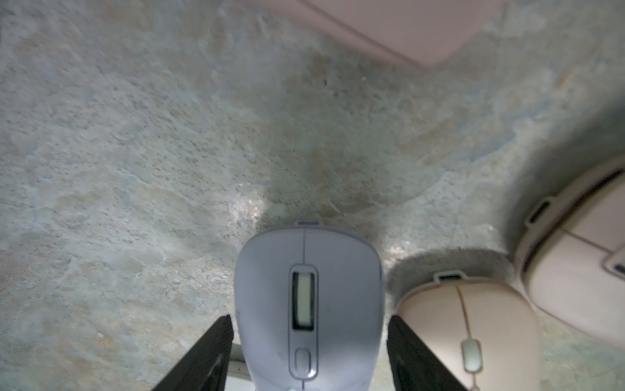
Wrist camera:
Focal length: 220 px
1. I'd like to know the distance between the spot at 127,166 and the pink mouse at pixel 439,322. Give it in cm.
14.7
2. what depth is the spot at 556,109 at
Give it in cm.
7.0
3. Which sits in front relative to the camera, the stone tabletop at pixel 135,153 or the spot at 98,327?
stone tabletop at pixel 135,153
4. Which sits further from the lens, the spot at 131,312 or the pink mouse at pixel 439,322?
spot at 131,312
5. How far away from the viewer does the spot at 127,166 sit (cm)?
9.4
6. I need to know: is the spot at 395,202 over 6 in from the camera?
No.
